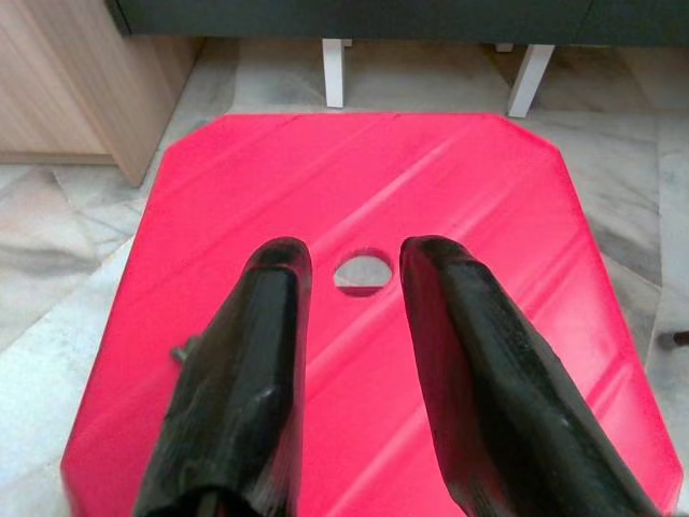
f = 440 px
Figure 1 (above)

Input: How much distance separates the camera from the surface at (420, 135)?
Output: 28.6 cm
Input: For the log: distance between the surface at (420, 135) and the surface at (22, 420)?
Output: 67.0 cm
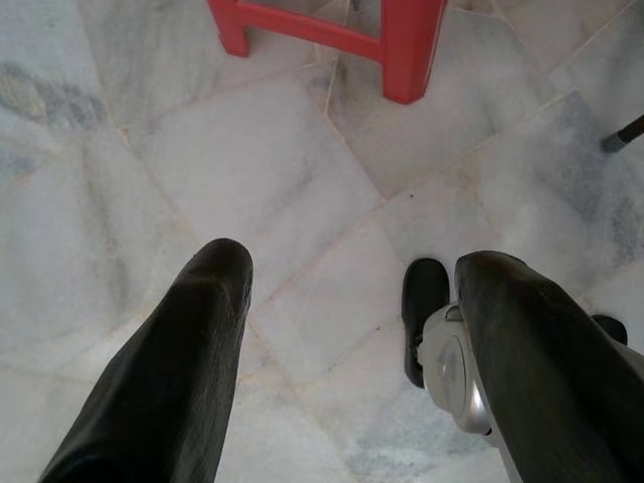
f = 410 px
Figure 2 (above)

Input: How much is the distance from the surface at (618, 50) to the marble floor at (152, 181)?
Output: 74.7 cm
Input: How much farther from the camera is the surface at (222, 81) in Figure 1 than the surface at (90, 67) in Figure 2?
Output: 34.1 cm
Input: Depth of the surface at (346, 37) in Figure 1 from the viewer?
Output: 73.2 cm
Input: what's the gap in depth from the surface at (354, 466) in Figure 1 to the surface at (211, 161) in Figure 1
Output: 10.8 cm
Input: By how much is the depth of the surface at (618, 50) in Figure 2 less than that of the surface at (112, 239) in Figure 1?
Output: 17.2 cm
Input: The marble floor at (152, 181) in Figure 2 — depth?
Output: 66.0 cm
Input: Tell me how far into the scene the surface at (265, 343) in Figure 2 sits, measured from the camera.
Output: 63.9 cm
